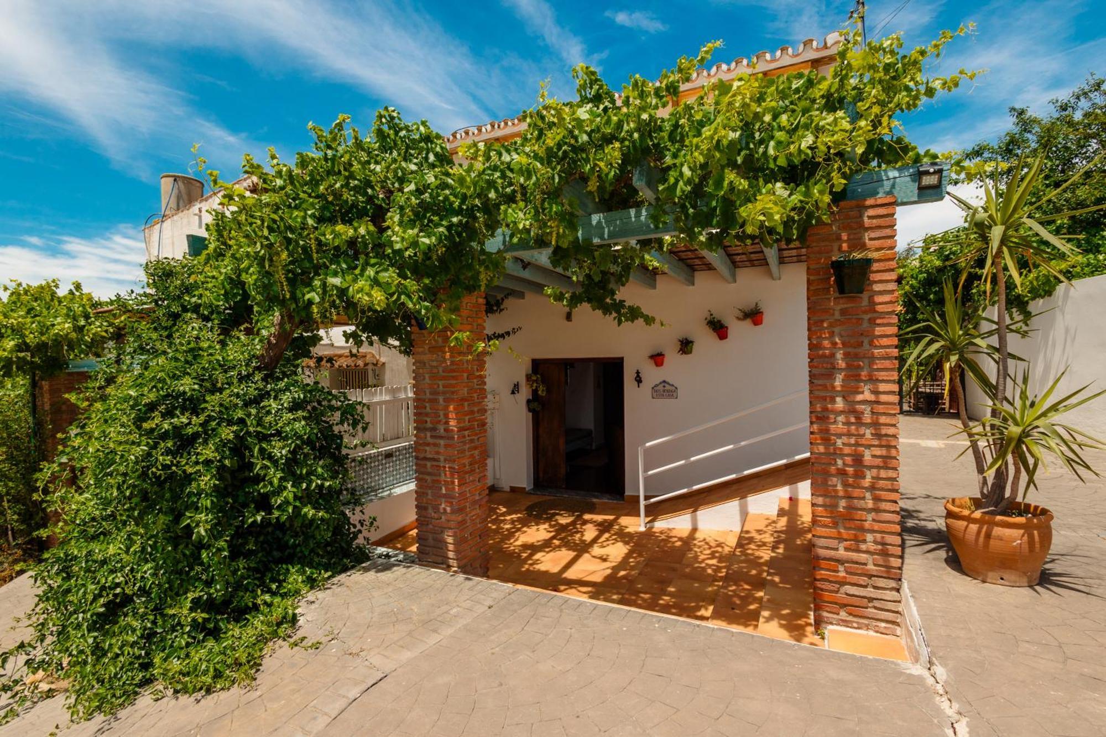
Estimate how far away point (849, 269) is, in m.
2.80
